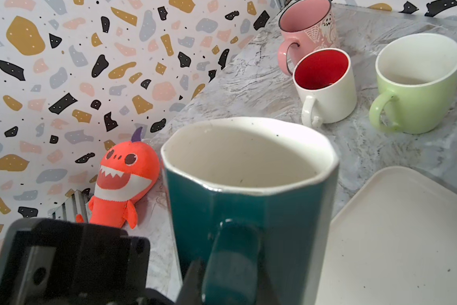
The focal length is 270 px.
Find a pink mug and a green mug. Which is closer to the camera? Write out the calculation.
Pink mug: pixel (315, 38), depth ≈ 42.0 cm
Green mug: pixel (418, 65), depth ≈ 33.8 cm
Comparison: 33.8 < 42.0
Answer: green mug
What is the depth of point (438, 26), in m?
0.443
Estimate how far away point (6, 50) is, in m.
0.498
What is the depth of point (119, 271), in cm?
13.5
